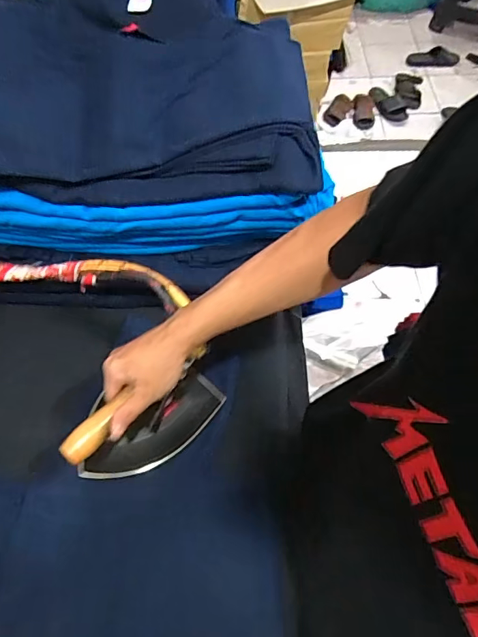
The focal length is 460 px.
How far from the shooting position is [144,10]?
0.612 metres

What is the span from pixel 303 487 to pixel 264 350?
203 mm

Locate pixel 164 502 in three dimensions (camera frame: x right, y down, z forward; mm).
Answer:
(-101, 234, 590)

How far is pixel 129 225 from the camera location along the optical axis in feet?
2.032

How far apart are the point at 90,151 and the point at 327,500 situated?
1.776 ft

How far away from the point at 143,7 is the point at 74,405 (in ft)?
1.861

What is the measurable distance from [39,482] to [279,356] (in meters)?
0.382

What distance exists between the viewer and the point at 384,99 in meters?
2.331

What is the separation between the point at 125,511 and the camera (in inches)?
22.85

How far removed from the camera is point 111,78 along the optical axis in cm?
58.4

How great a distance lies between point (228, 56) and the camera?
2.156 ft

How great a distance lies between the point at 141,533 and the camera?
57.6 centimetres

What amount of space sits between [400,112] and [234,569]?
2.310 m

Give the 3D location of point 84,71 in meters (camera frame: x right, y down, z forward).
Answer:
(-0.206, -0.321, 0.571)

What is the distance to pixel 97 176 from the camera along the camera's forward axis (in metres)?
0.574

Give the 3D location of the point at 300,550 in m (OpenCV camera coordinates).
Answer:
(0.066, 0.280, 0.586)

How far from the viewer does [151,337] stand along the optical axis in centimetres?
51.4

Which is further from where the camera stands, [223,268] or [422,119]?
[422,119]

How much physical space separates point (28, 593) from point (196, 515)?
0.215 meters

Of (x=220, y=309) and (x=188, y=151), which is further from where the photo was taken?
(x=188, y=151)

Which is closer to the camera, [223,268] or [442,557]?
[442,557]

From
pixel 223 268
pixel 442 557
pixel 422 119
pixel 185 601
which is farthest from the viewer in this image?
pixel 422 119

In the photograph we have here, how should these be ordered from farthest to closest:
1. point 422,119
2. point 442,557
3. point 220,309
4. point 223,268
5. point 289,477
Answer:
point 422,119 > point 223,268 > point 289,477 > point 220,309 > point 442,557
